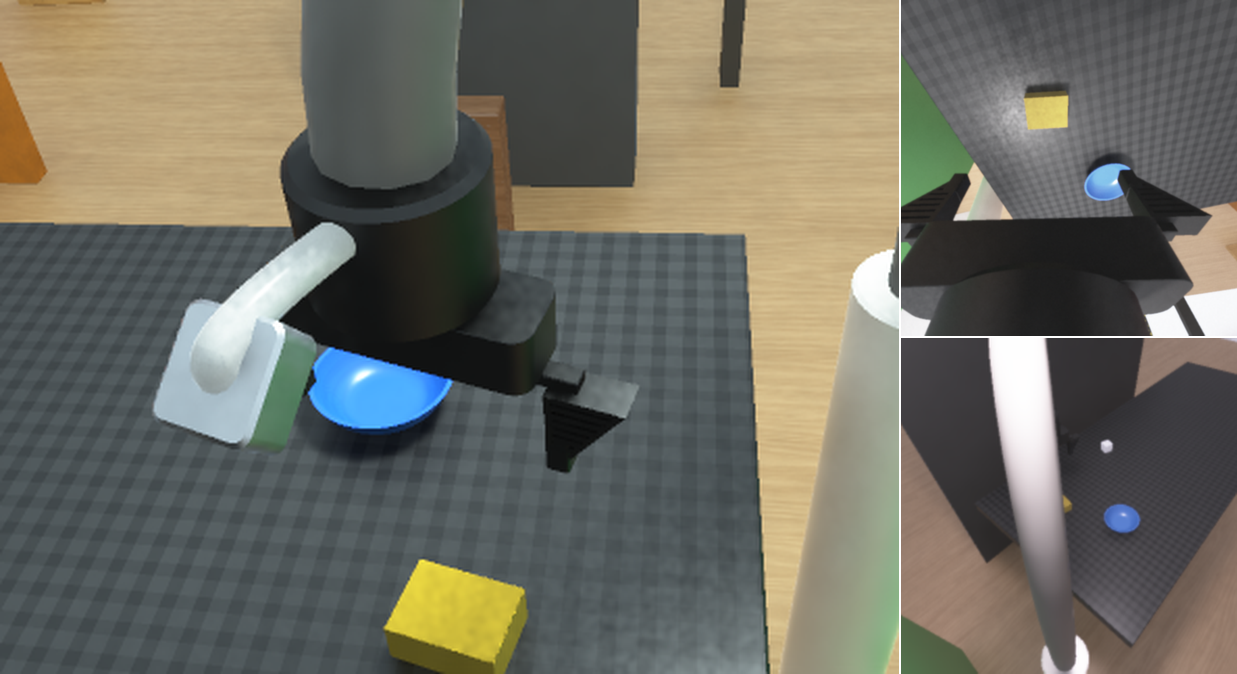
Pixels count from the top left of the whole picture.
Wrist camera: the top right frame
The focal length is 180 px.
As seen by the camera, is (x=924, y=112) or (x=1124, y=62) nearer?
(x=1124, y=62)

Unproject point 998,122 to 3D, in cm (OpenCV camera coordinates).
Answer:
(-11.4, -7.2, 26.8)

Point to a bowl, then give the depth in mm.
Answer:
(1104, 182), 376 mm

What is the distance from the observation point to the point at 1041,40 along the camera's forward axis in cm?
21.6

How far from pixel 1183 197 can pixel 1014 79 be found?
17.41 inches

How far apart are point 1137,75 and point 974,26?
8.55 inches

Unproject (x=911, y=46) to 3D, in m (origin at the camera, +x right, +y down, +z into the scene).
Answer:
(-0.192, -0.148, 0.195)

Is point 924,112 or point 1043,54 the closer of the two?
point 1043,54

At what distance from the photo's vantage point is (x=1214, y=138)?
0.351m

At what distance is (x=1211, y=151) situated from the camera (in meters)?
0.370

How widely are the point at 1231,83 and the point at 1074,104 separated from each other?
0.770 feet

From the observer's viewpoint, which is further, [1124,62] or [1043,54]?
[1124,62]

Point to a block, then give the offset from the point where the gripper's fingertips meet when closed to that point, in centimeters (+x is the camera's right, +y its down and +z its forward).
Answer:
(1046,110), offset (-1.5, -8.7, 11.7)

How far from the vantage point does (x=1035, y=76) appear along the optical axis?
23.9 centimetres

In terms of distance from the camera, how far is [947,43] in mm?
200

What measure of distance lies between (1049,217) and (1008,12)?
38.0 cm

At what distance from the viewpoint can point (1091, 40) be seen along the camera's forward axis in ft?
0.740

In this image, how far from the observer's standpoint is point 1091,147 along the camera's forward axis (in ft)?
1.061

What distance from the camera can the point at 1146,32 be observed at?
23.1 centimetres
